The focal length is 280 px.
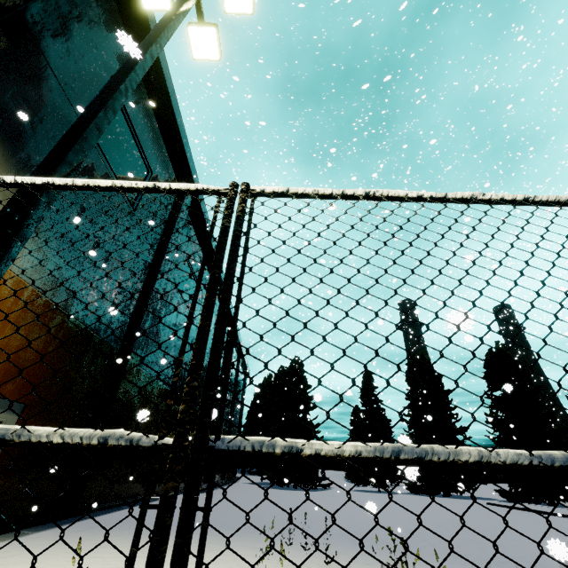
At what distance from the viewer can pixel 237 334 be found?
34.9 metres

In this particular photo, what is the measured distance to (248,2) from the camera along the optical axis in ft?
20.0

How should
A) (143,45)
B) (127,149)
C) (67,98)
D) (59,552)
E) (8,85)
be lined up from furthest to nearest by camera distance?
(127,149) > (67,98) > (8,85) > (59,552) > (143,45)

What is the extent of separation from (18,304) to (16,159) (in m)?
3.47

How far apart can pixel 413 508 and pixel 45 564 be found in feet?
55.4

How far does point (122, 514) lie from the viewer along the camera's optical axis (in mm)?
9359

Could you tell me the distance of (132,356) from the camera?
11414 millimetres

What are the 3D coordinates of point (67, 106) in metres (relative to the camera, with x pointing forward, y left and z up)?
(8.17, 6.22, 5.09)

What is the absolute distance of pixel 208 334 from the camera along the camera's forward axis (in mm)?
1442

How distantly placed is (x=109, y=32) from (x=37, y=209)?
1173cm

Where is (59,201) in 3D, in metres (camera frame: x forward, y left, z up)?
(8.05, 6.35, 2.35)

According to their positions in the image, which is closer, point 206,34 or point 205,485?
point 206,34

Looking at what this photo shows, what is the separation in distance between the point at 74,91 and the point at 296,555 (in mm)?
13163

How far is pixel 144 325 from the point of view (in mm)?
12250

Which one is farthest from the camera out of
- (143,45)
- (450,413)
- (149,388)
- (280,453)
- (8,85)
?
(450,413)

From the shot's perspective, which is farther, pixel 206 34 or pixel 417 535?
pixel 417 535

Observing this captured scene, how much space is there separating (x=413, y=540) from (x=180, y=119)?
18.3m

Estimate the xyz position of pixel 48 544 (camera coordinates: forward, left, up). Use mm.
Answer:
(5703, 4732, -5231)

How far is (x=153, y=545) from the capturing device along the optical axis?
989 millimetres

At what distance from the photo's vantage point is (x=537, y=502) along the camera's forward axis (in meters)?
21.3

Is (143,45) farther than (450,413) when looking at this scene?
No

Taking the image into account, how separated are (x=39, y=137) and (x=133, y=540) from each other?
973cm

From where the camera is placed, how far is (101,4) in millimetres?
9383
